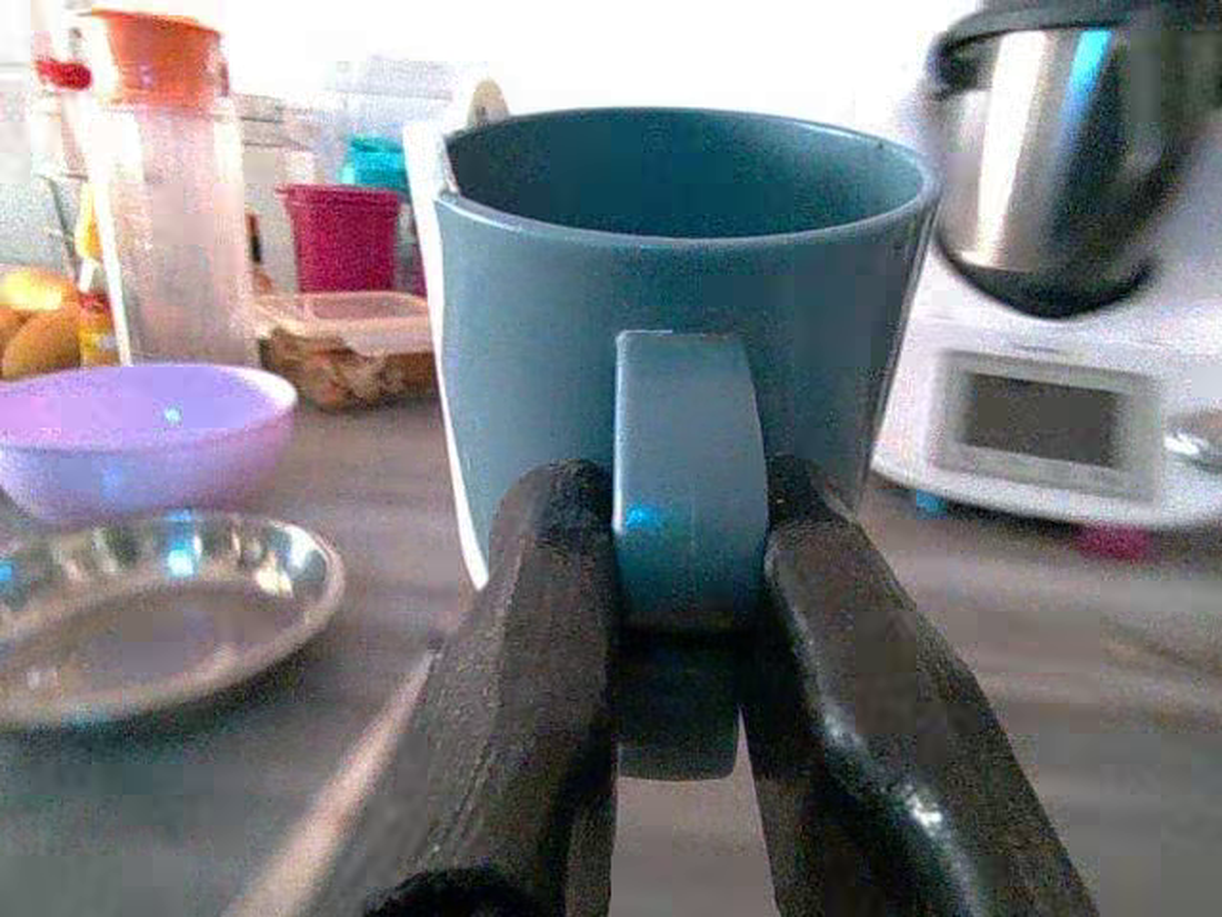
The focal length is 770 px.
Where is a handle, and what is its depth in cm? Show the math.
Location: (690, 526)
Opposite edges: (615, 481), (766, 481)
Size in the image = 766 − 615 = 151 px
True size ≈ 1.5 cm
Depth = focal length × true size ÷ size in the image = 770 × 1.5 ÷ 151 = 7.6 cm
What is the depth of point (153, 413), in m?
0.455
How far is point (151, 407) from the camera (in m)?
0.456
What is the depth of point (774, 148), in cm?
15.0
